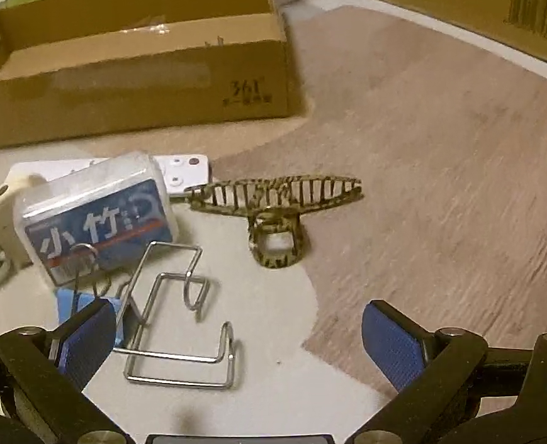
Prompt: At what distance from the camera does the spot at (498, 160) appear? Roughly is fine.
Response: Approximately 301 mm

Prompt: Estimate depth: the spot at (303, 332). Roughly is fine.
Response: Approximately 228 mm

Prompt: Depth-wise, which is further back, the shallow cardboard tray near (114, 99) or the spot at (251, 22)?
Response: The spot at (251, 22)

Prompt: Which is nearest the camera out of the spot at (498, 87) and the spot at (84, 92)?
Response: The spot at (84, 92)

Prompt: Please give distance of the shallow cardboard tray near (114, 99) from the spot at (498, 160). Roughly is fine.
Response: Approximately 281 mm

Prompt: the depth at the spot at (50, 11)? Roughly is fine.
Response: Approximately 455 mm

